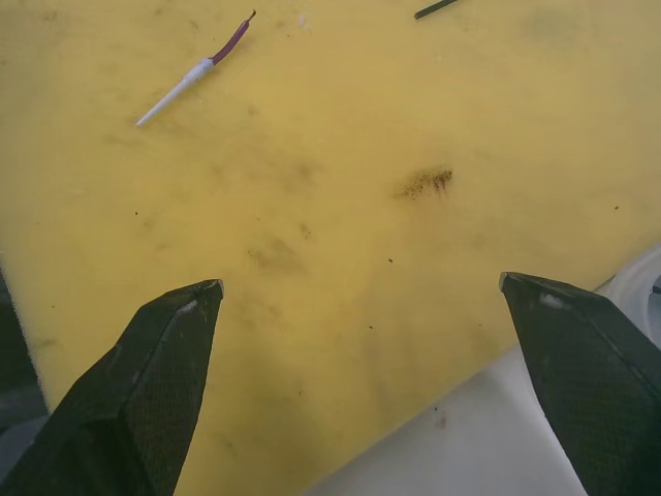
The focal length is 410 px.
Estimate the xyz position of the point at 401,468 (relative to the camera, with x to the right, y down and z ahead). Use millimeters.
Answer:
(23, 70, 127)

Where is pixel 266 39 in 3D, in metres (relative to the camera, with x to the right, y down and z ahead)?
(-0.030, -0.097, 0.188)

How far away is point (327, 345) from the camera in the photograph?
0.137 metres

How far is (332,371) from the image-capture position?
0.134 m

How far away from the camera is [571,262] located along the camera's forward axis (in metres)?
0.159

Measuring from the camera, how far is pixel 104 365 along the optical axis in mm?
65

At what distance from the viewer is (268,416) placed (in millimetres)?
126

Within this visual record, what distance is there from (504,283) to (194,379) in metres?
0.077

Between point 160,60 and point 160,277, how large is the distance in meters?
0.102

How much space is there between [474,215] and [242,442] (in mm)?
119

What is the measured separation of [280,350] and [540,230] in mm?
114

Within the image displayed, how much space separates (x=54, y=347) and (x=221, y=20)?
6.23 inches

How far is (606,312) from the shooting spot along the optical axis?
7.3 cm

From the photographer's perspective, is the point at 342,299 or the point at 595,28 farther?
the point at 595,28

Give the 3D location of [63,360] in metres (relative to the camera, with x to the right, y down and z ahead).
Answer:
(-0.086, 0.037, 0.130)

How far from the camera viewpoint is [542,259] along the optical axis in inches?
6.22

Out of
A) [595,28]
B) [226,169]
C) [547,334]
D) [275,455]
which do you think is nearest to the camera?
[547,334]

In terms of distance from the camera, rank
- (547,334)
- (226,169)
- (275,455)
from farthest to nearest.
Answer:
(226,169) > (275,455) > (547,334)

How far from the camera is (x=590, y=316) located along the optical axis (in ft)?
0.235

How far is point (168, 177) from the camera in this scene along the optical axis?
157mm

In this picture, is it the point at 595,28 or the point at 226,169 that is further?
the point at 595,28

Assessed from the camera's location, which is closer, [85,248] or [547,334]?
[547,334]

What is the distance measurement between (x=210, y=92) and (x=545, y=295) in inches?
6.05
